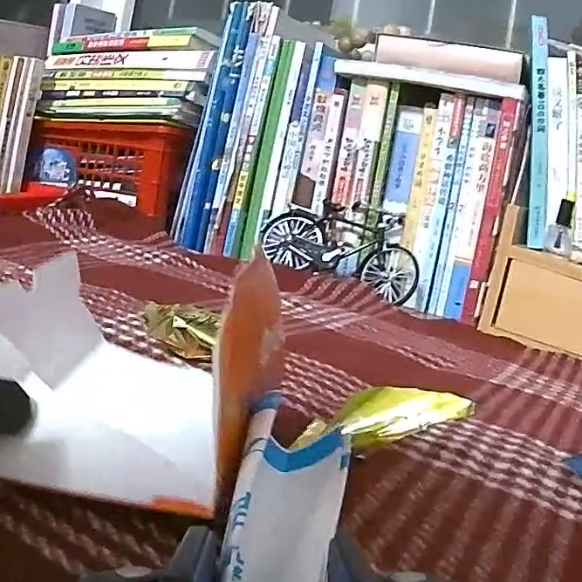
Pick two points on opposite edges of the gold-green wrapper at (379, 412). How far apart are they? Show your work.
Real span: about 2.7 cm
Edges: (370, 387), (390, 443)
Span in the image = sqrt((390 - 370)^2 + (443 - 387)^2) = 59 px
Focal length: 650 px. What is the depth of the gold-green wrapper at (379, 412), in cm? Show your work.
Distance from the camera = focal length * real span / span in the image = 650 * 2.7 / 59 = 29.7 cm
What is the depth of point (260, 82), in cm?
65.9
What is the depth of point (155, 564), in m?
0.194
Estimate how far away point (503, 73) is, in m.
0.576
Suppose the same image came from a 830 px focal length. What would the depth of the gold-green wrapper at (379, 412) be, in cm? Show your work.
Distance from the camera = focal length * real span / span in the image = 830 * 2.7 / 59 = 38.0 cm
